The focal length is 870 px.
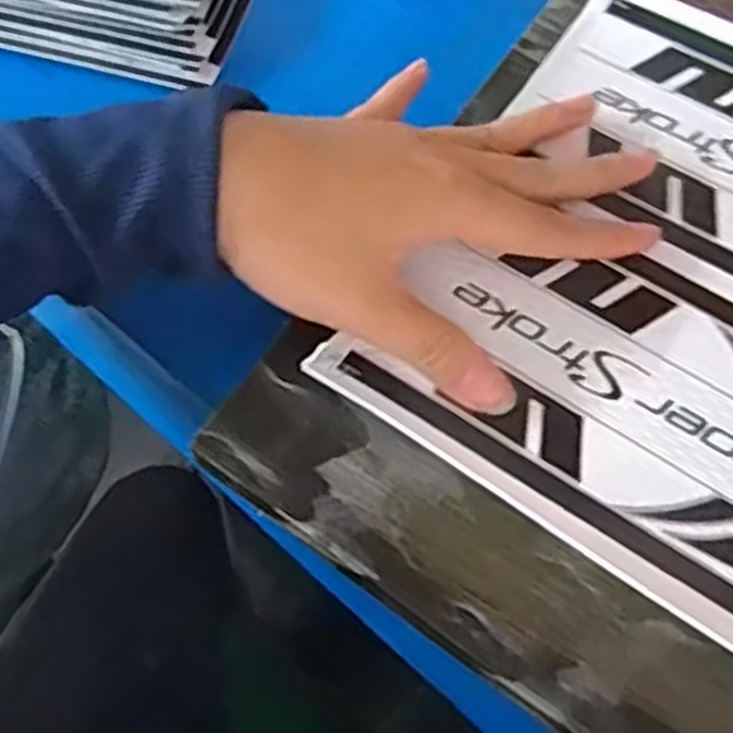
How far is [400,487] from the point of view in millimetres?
287

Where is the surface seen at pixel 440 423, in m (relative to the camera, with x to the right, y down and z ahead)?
(0.023, 0.018, 0.297)

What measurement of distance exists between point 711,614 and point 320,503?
119mm

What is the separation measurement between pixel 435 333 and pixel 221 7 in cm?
20.6

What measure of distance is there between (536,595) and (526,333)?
87 millimetres

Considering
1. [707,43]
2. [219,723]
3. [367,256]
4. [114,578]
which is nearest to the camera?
[367,256]

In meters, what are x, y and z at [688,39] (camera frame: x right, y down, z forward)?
(0.136, -0.140, 0.381)

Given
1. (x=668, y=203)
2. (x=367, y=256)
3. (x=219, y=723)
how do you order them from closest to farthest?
(x=367, y=256)
(x=668, y=203)
(x=219, y=723)

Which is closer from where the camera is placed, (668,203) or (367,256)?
(367,256)

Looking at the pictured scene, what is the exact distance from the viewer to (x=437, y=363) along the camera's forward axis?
0.285 meters

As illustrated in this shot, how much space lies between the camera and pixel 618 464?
11.60 inches

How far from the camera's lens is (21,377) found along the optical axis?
0.743m

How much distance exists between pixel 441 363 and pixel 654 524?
81 millimetres

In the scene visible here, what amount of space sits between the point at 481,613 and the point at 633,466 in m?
0.069

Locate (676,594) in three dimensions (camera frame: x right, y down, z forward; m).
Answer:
(0.091, 0.067, 0.282)

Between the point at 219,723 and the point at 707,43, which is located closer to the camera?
the point at 707,43

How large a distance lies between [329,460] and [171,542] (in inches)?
16.53

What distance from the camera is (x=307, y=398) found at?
29.4 centimetres

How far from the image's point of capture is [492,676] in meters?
0.270

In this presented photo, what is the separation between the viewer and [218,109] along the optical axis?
0.257 meters

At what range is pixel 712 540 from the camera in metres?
0.289

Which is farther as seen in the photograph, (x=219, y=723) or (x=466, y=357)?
(x=219, y=723)

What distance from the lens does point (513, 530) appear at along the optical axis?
0.285 metres
